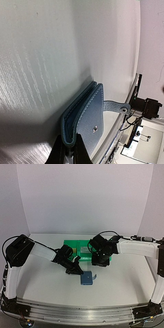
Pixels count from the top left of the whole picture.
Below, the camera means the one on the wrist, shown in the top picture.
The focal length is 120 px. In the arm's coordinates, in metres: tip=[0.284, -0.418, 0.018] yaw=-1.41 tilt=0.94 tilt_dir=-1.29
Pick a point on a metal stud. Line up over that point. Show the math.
Metal stud: pixel (95, 128)
Spot straight below the gripper: (59, 135)
Gap right in the image: about 0.043 m
Gap up in the image: about -0.016 m (measured in the arm's xy plane; from this camera angle, the point appears above the landing spot)
Image right, in the arm's axes = (cos(yaw), sin(yaw)) = (cos(-1.41), sin(-1.41)) = (0.160, -0.987)
Image up, in the arm's axes = (-sin(yaw), cos(yaw)) = (0.987, 0.160)
Move = gap right * image right + gap up * image up = 0.043 * (0.160, -0.987) + (-0.016) * (0.987, 0.160) = (-0.009, -0.045) m
New position = tip + move = (0.284, -0.418) + (-0.009, -0.045) = (0.275, -0.463) m
Distance to move = sqrt((-0.009)^2 + (-0.045)^2) = 0.046 m
Already lined up (within 0.02 m)? 0.046 >= 0.02, so no
